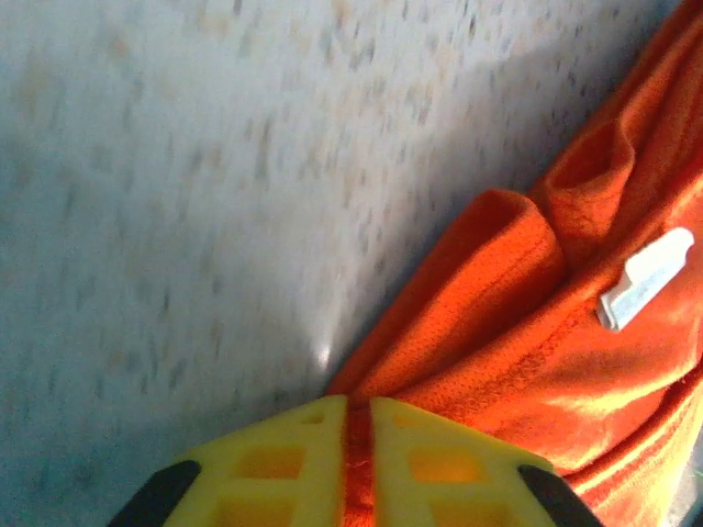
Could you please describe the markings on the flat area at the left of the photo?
Scattered dark and tan speckles

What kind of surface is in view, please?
A flat, pale grey surface

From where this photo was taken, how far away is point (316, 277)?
9 cm

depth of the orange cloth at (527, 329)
10 cm

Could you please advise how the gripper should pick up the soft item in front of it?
Pinch a raised fold of the fabric gently and lift it slowly so that it doesn't snag.

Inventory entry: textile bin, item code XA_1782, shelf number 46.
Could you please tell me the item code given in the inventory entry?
The item code is XA_1782.

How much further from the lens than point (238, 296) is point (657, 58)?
4 cm

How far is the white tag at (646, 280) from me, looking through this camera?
10 cm

